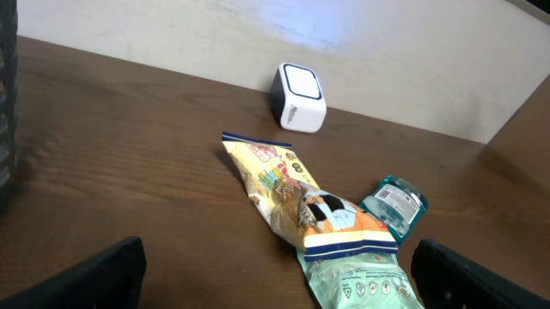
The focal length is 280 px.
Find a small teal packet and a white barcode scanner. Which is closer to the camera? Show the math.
Small teal packet: pixel (398, 204), depth ≈ 37.8 cm
White barcode scanner: pixel (298, 106), depth ≈ 48.9 cm
Compare the depths: 37.8 < 48.9
Closer to the camera: small teal packet
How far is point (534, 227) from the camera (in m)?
0.562
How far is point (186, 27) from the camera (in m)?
0.509
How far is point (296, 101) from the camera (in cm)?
48.7
